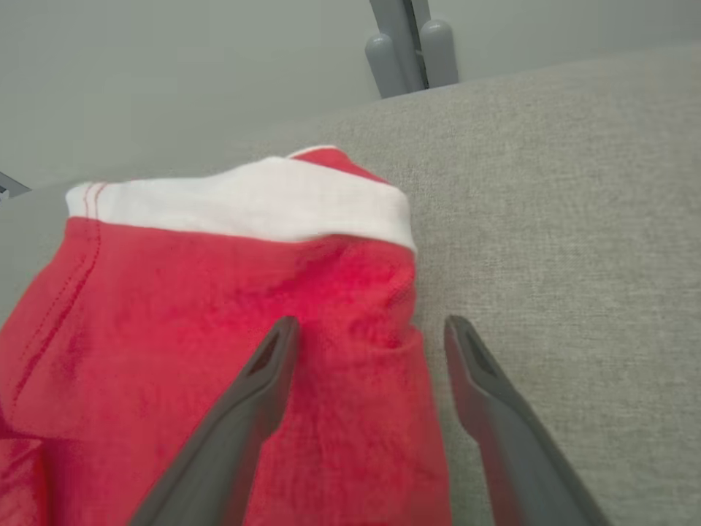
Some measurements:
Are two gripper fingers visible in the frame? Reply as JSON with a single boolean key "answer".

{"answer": true}

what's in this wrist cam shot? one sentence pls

A red piece of fabric with a white band lies on a gray textured surface, with dark gripper fingers reaching in from the bottom.

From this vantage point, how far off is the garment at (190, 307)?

0.129 m

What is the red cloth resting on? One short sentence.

The red cloth is resting on a gray fabric-like surface.

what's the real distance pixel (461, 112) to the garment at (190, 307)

0.166 m

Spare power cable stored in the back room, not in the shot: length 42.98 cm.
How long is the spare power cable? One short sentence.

The spare power cable is 42.98 cm long.

